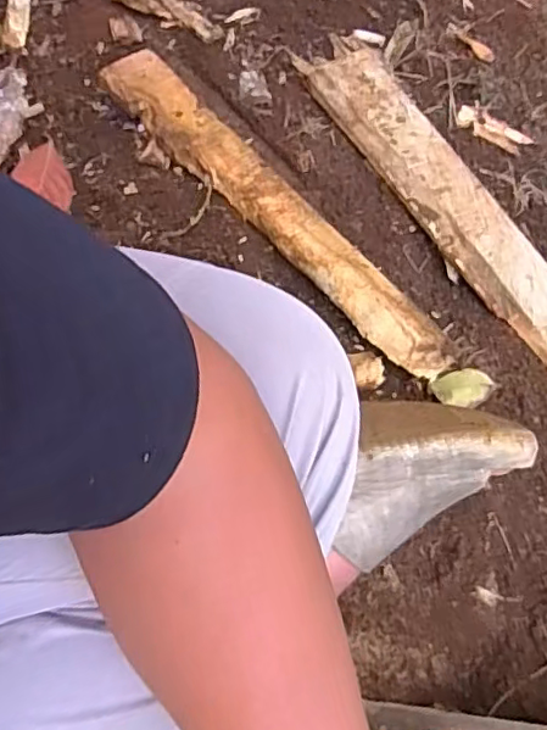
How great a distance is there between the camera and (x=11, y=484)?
21.5 cm

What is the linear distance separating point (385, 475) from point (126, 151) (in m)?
0.42

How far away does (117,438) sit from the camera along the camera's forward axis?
0.774ft

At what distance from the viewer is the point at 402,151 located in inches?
27.42

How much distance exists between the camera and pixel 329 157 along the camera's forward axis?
691 mm

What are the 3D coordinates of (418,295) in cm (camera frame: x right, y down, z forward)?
(14.0, -6.9, 64.7)

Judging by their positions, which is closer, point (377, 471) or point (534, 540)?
point (377, 471)

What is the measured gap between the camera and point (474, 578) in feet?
1.80

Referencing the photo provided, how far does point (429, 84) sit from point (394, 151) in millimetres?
142

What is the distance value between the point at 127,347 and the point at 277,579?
0.11 metres

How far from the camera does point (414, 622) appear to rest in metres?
0.53

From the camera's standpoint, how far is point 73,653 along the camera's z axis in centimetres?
33.9

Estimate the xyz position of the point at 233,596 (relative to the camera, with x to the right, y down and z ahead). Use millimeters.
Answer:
(-14, 85, 268)

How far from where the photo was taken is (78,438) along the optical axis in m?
0.22

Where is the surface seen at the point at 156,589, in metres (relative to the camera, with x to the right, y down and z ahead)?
(-0.043, 0.084, 0.273)

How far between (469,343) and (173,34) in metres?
0.46

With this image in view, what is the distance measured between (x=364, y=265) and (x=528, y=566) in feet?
0.94

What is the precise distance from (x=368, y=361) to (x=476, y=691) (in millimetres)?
266

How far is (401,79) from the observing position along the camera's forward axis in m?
0.75
